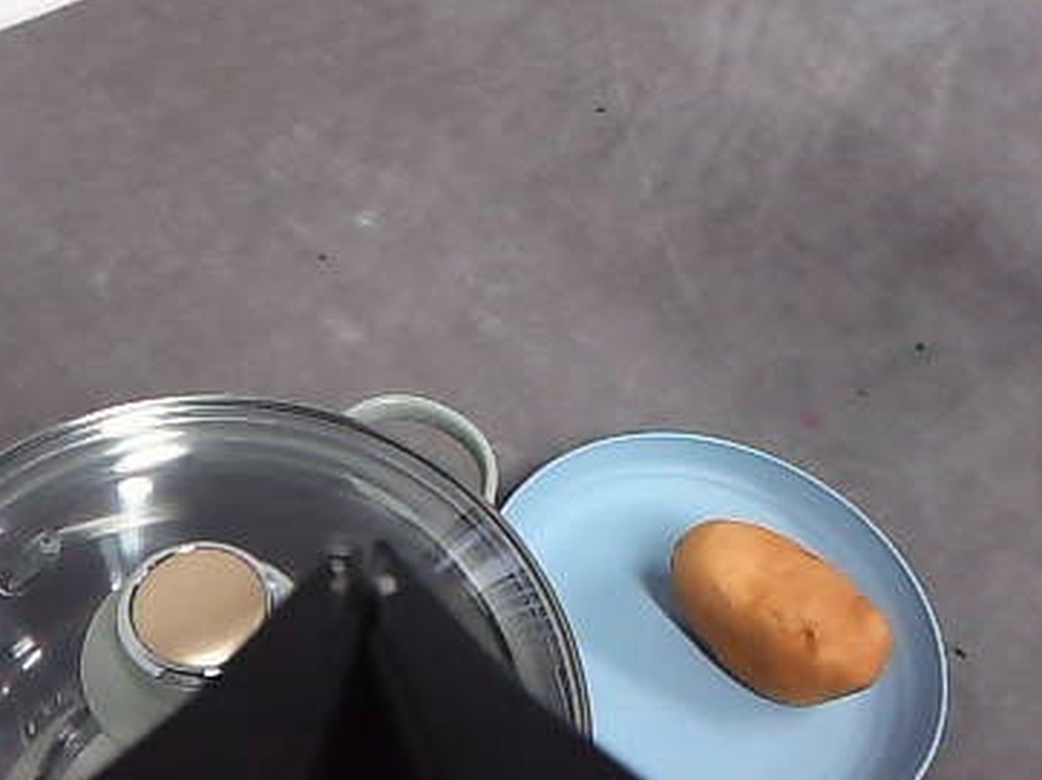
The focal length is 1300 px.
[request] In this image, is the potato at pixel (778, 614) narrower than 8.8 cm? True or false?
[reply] True
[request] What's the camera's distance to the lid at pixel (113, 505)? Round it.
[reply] 48 cm
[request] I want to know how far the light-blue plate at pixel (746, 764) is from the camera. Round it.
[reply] 54 cm
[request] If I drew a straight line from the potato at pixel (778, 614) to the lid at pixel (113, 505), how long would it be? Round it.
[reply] 27 cm
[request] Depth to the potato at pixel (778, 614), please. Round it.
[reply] 53 cm
